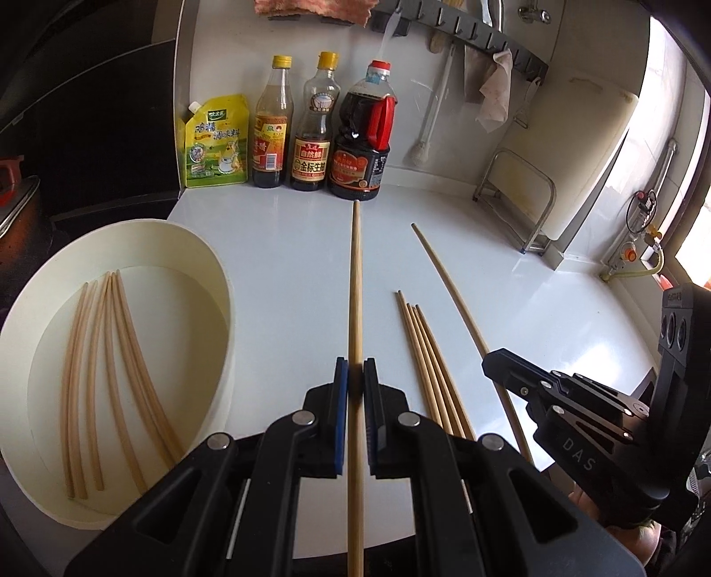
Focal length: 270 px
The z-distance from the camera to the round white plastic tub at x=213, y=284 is 0.223 metres.
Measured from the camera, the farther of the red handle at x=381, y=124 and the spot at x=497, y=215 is the spot at x=497, y=215.
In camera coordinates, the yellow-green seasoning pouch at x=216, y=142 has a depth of 0.393 metres.
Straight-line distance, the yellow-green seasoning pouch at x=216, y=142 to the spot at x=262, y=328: 0.379 metres.
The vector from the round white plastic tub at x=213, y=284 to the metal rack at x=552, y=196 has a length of 0.559 metres.
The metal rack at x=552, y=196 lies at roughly 0.391 metres from the camera.
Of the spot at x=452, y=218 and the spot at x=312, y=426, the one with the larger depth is the spot at x=452, y=218.
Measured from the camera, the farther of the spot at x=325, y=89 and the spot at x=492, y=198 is the spot at x=492, y=198.
